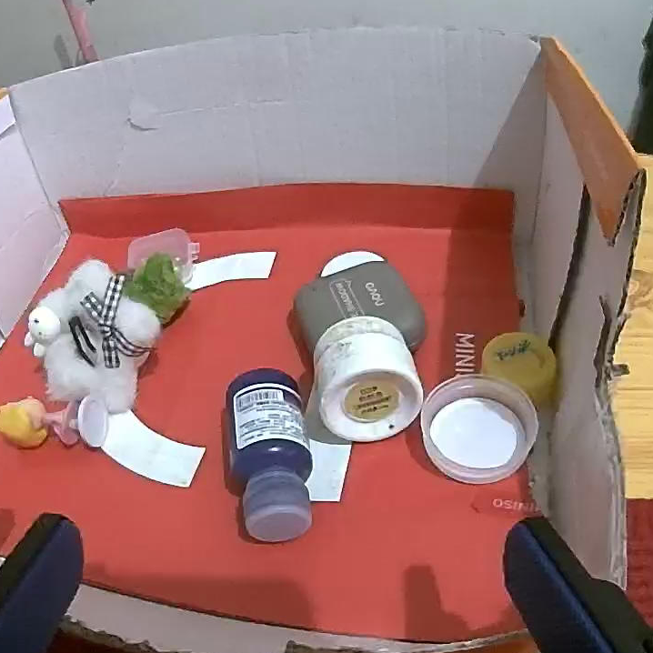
To reach the yellow cap at [519, 362], the white plush would have to move horizontally in the image, toward the right.
The dark blue bottle is the target; the vertical direction the cut-down cardboard box at [295, 87] needs to travel in the image is down.
direction to move the yellow cap at [519, 362] to reach the dark blue bottle, left or right: left
Left/right direction to push the white jar to the dark blue bottle: left.
The way the cut-down cardboard box at [295, 87] must go, vertically in the frame, to land at the yellow cap at [519, 362] is down.
Since the cut-down cardboard box at [295, 87] won't move, the white plush must go to the right in the image to meet it.
